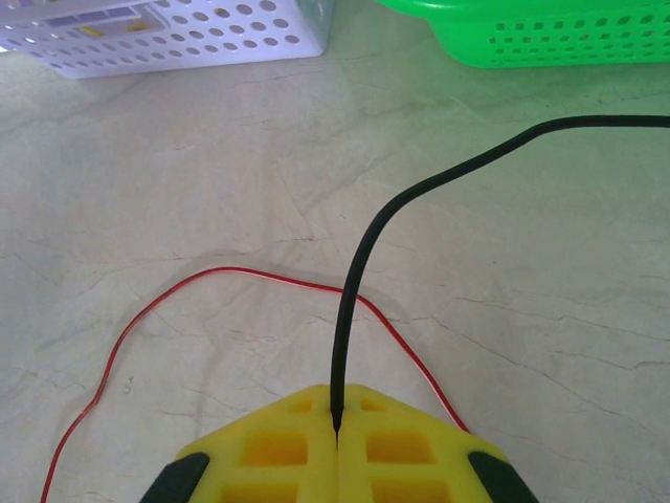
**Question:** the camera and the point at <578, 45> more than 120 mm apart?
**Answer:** yes

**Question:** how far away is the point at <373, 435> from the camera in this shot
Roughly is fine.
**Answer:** 71 mm

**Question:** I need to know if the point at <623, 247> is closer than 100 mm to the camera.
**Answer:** no

